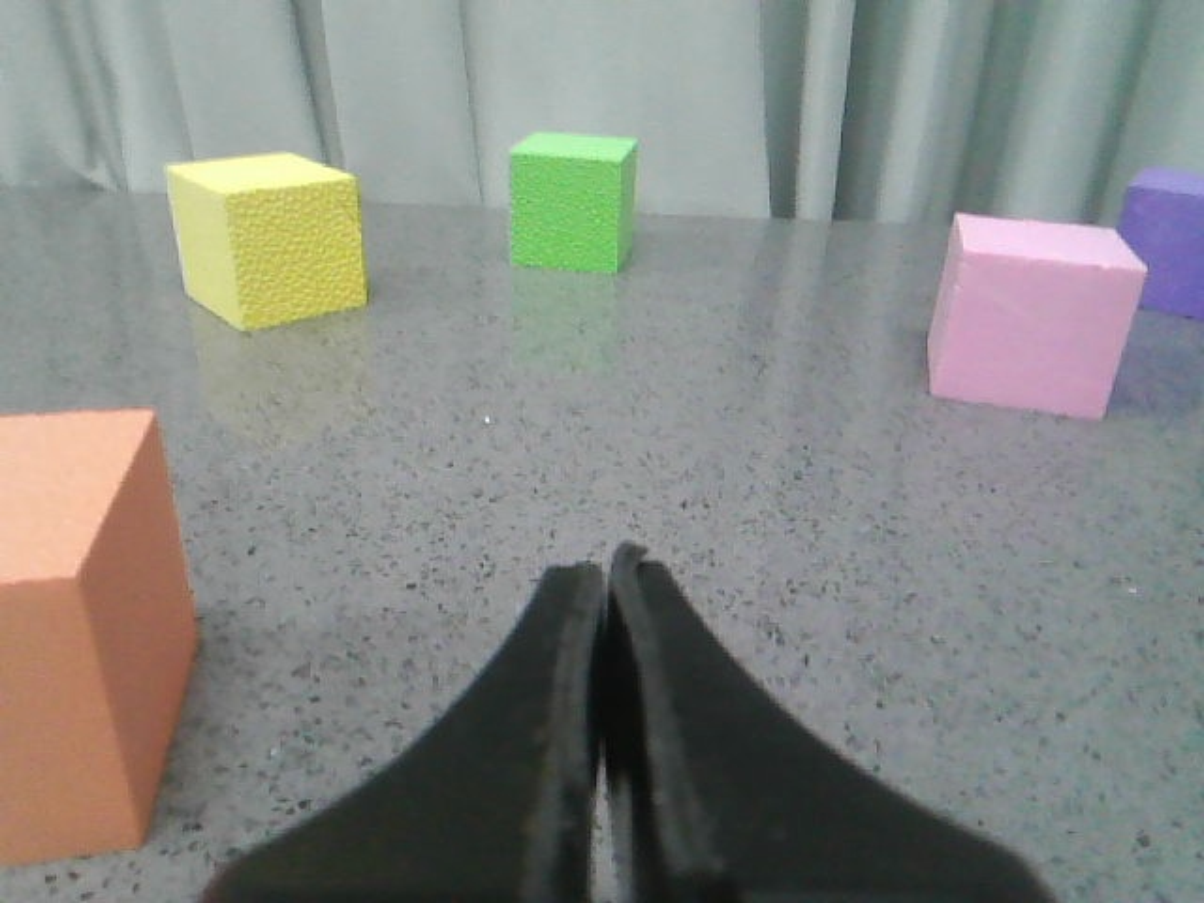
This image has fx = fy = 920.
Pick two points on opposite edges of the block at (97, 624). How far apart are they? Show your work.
Real size ≈ 8.4 cm
Opposite edges: (97, 412), (97, 851)
Size in the image = 851 - 412 = 439 px
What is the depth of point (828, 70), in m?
0.592
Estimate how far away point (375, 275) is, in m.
0.481
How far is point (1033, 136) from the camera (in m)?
0.618
